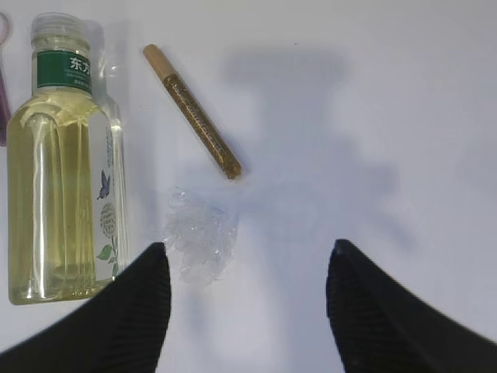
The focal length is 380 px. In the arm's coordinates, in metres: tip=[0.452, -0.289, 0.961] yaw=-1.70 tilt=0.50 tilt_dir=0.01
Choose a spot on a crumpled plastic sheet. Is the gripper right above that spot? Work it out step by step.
Crumpled plastic sheet: at (198, 234)
Where the gripper would land: (259, 220)
Offset right in the picture: about -0.047 m
Offset up in the picture: about -0.011 m
Picture right, in the arm's axes = (cos(yaw), sin(yaw)) = (cos(-1.70), sin(-1.70)) = (-0.129, -0.992)
Picture up, in the arm's axes = (-sin(yaw), cos(yaw)) = (0.992, -0.129)
Move = offset right * picture right + offset up * picture up = -0.047 * (-0.129, -0.992) + (-0.011) * (0.992, -0.129) = (-0.005, 0.048) m
Target = tip + move = (0.452, -0.289) + (-0.005, 0.048) = (0.447, -0.241) m
Distance to move = sqrt((-0.005)^2 + 0.048^2) = 0.048 m
Lined up (within 0.02 m)? 0.048 >= 0.02, so no
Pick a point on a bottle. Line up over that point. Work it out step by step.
Bottle: at (58, 172)
Where the gripper would land: (259, 220)
Offset right in the picture: about -0.131 m
Offset up in the picture: about 0.034 m
Picture right, in the arm's axes = (cos(yaw), sin(yaw)) = (cos(-1.70), sin(-1.70)) = (-0.129, -0.992)
Picture up, in the arm's axes = (-sin(yaw), cos(yaw)) = (0.992, -0.129)
Move = offset right * picture right + offset up * picture up = -0.131 * (-0.129, -0.992) + 0.034 * (0.992, -0.129) = (0.051, 0.126) m
Target = tip + move = (0.452, -0.289) + (0.051, 0.126) = (0.503, -0.163) m
Distance to move = sqrt(0.051^2 + 0.126^2) = 0.136 m
Already lined up (within 0.02 m)? 0.136 >= 0.02, so no
